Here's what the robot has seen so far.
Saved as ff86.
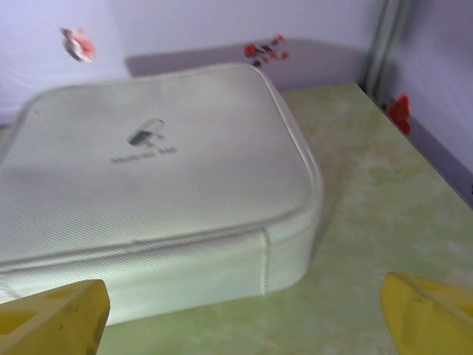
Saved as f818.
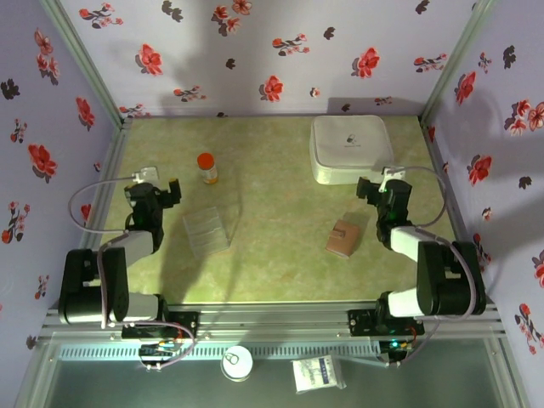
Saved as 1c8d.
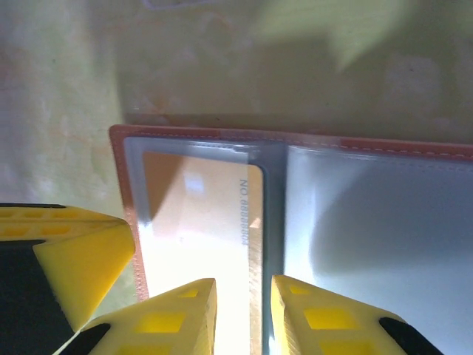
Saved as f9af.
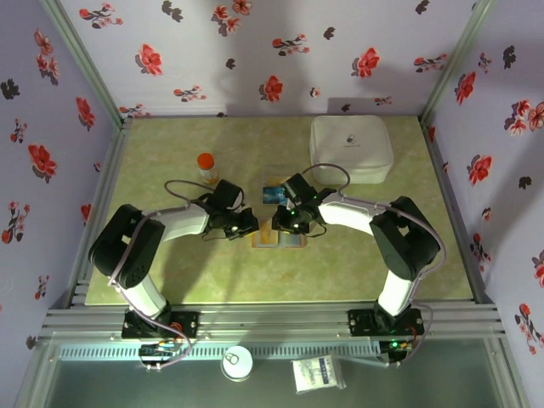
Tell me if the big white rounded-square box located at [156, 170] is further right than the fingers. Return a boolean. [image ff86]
false
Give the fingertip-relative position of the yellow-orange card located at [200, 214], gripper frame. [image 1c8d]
0.017 meters to the left, 0.009 meters up and 0.031 meters forward.
